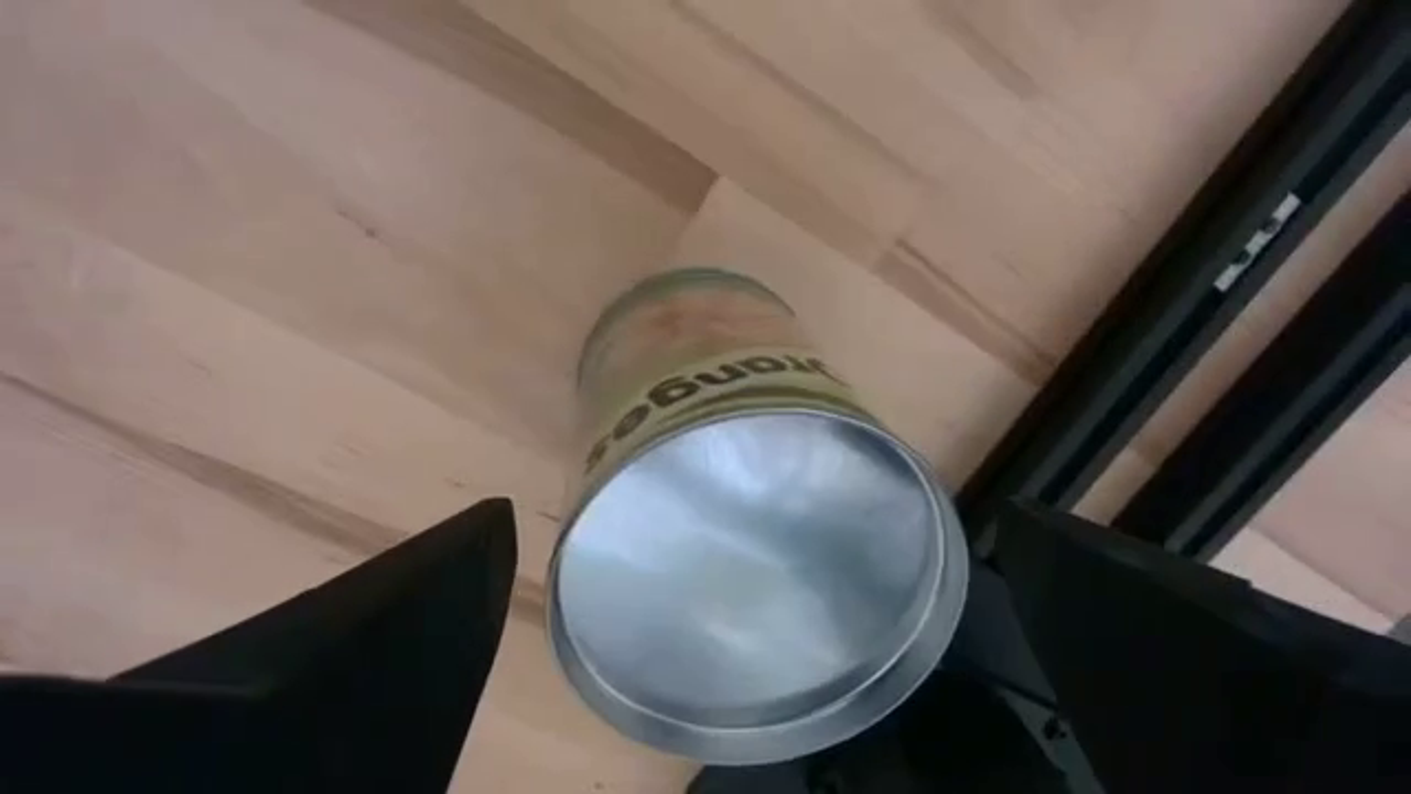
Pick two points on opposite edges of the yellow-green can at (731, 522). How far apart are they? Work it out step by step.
Physical size ≈ 6.8 cm
Edges: (563, 670), (864, 408)
Size in pixels = √((864 - 563)² + (670 - 408)²) = 399 px
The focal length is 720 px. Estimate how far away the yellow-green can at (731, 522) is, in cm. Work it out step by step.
Distance = focal length × physical size / size in pixels = 720 × 6.8 / 399 = 12.3 cm
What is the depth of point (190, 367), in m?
0.189
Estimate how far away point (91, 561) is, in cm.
20.5
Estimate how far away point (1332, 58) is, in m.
0.190
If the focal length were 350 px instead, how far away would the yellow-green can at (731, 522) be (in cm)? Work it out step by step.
Distance = focal length × physical size / size in pixels = 350 × 6.8 / 399 = 6.0 cm
